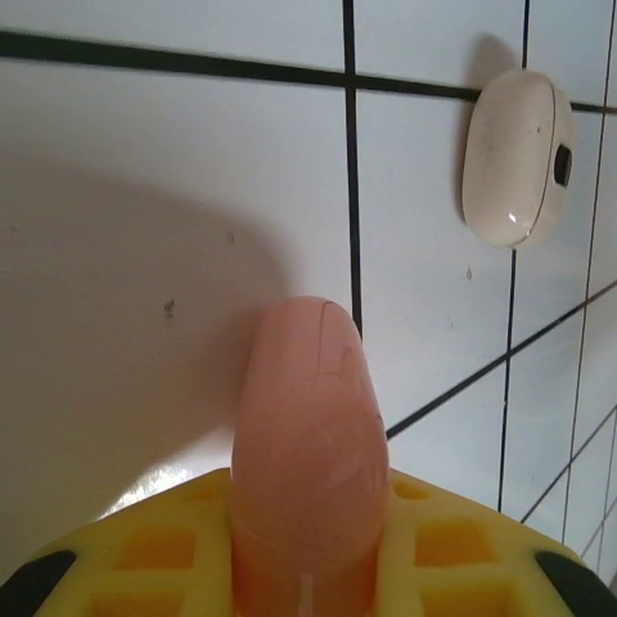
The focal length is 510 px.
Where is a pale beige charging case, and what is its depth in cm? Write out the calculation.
Location: (519, 134)
Endpoints: (506, 245), (530, 72)
Size in the image = √((530 - 506)² + (245 - 72)²) = 175 px
Physical size ≈ 5.1 cm
Depth = focal length × physical size / size in the image = 510 × 5.1 / 175 = 14.9 cm
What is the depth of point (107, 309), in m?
0.088
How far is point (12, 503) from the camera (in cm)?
8.1
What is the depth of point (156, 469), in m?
0.100
